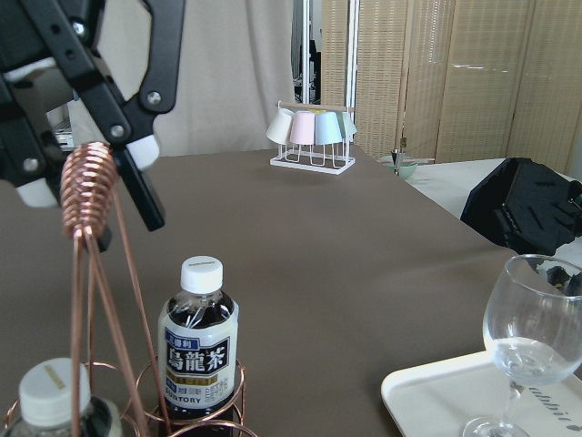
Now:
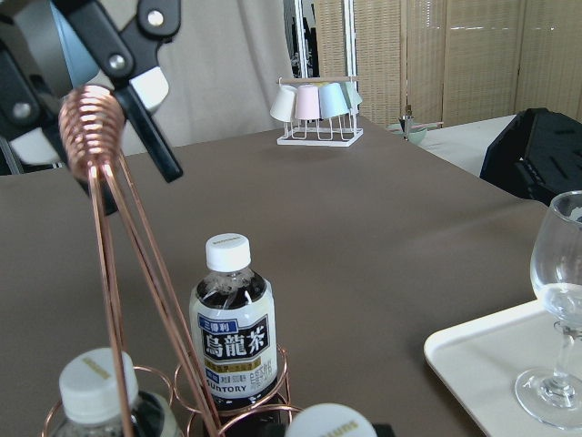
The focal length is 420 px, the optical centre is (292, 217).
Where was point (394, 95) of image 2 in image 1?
[390, 126]
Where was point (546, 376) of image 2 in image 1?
[494, 426]
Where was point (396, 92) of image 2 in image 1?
[393, 124]
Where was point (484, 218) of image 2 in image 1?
[458, 260]
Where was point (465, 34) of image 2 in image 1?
[465, 74]
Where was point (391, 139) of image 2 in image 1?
[381, 172]
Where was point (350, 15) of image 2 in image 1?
[354, 48]
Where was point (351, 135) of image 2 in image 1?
[343, 163]
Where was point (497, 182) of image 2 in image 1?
[476, 226]
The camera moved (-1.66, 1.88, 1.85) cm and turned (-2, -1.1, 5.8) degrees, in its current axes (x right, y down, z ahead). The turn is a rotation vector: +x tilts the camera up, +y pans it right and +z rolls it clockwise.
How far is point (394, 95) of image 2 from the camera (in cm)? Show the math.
In image 1: (390, 126)
Lens distortion: small
Without the rotation = (390, 126) rotated by (2, 1.1, -5.8) degrees = (389, 100)
Disparity in x = 389 - 394 = -5 px, too small to triangulate
Estimated depth ~ 187.3 cm
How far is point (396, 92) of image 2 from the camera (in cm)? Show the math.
In image 1: (393, 124)
Lens distortion: small
Without the rotation = (393, 124) rotated by (2, 1.1, -5.8) degrees = (392, 98)
Disparity in y = 98 - 92 = 6 px, too small to triangulate
Estimated depth ~ 186.5 cm
